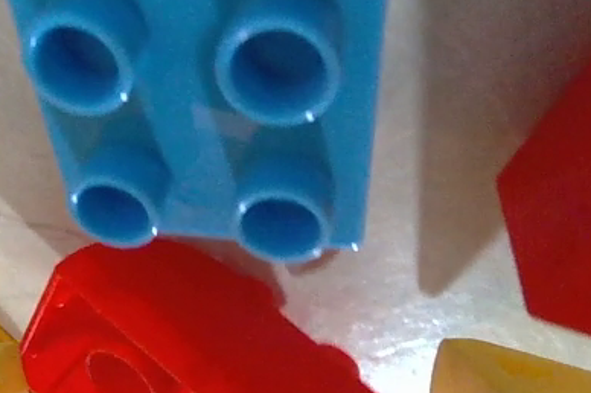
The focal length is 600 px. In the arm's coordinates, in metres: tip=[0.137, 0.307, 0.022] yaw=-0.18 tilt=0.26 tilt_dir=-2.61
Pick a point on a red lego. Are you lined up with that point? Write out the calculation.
Red lego: pixel (195, 381)
Where the gripper would land: (226, 372)
Error right in the image ≈ -0.002 m
Error up in the image ≈ 0.012 m
Image right, in the arm's axes = (cos(yaw), sin(yaw)) = (cos(-0.18), sin(-0.18)) = (0.984, -0.179)
Image up, in the arm's axes = (-sin(yaw), cos(yaw)) = (0.179, 0.984)
Move = error right · image right + error up · image up = -0.002 · (0.984, -0.179) + 0.012 · (0.179, 0.984) = (0.000, 0.012) m
Target = tip + move = (0.137, 0.307) + (0.000, 0.012) = (0.137, 0.319) m
Length of the move = √(0.000² + 0.012²) = 0.012 m
Lined up (within 0.02 m)? 0.012 < 0.02, so yes
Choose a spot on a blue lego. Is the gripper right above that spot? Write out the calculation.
Blue lego: pixel (195, 8)
Where the gripper would land: (226, 372)
Error right in the image ≈ 0.001 m
Error up in the image ≈ 0.064 m
Image right, in the arm's axes = (cos(yaw), sin(yaw)) = (cos(-0.18), sin(-0.18)) = (0.984, -0.179)
Image up, in the arm's axes = (-sin(yaw), cos(yaw)) = (0.179, 0.984)
Move = error right · image right + error up · image up = 0.001 · (0.984, -0.179) + 0.064 · (0.179, 0.984) = (0.012, 0.063) m
Target = tip + move = (0.137, 0.307) + (0.012, 0.063) = (0.149, 0.370) m
Length of the move = √(0.012² + 0.063²) = 0.064 m
Lined up (within 0.02 m)? 0.064 ≥ 0.02, so no
